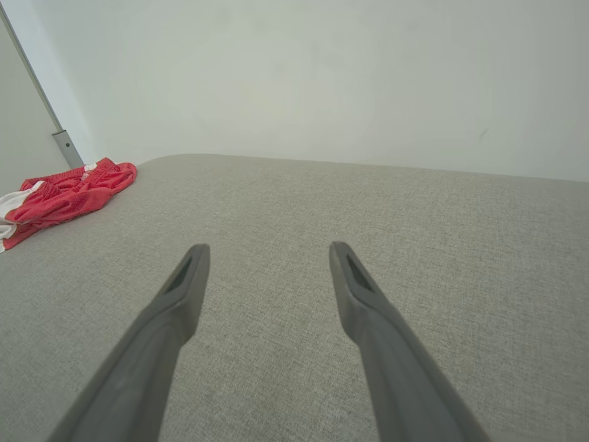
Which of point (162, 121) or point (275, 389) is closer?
point (275, 389)

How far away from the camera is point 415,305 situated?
7.24 inches

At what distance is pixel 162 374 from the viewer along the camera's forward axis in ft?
0.219

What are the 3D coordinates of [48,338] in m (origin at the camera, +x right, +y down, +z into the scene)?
(-0.194, 0.092, 0.216)

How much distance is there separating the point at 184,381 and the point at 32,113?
109.2 centimetres

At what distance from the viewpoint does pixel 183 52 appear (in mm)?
659

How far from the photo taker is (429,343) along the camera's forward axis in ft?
0.531

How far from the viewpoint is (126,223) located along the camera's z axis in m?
0.341

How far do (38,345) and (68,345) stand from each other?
32 mm

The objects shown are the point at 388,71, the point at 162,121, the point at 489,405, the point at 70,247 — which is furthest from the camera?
the point at 162,121

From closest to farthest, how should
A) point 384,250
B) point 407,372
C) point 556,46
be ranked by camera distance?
point 407,372, point 384,250, point 556,46

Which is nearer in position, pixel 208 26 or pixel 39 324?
pixel 39 324

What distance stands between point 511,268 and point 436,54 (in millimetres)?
371

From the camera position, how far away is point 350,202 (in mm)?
302

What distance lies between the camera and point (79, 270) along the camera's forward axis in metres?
0.278

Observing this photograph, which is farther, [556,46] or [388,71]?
[388,71]

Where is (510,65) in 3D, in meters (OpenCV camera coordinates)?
(0.285, -0.205, 0.413)

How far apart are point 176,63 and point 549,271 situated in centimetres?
75.6

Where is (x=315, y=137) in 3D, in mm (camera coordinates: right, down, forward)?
(41, -163, 599)

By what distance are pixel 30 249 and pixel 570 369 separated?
495mm

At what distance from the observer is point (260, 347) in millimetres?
177

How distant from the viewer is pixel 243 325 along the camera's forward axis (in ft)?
0.627

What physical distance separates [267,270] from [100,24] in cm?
86.2
